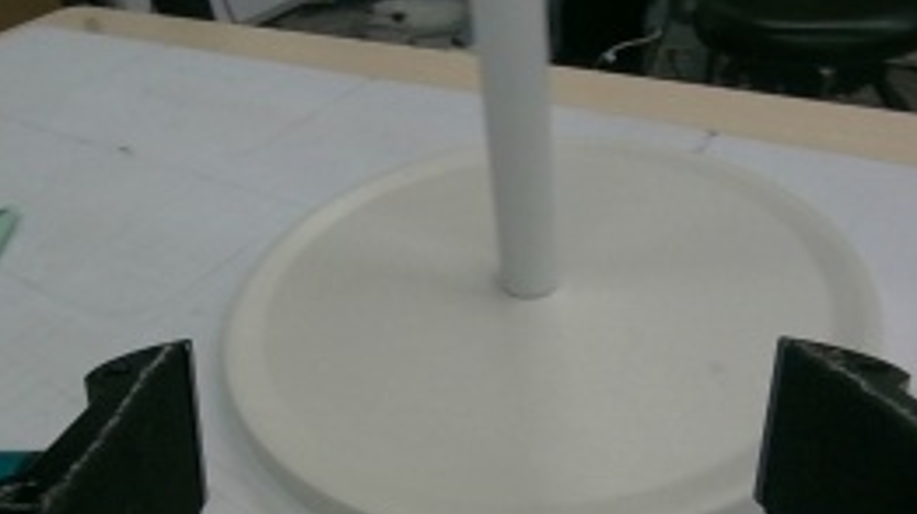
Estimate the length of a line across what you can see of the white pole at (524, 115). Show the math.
Real span ≈ 1.7 cm
Edges: (487, 117), (547, 115)
Apparent span = √((547 − 487)² + (117 − 115)²) = 60 px
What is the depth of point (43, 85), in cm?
52.7
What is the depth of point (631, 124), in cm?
35.0
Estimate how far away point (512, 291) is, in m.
0.244
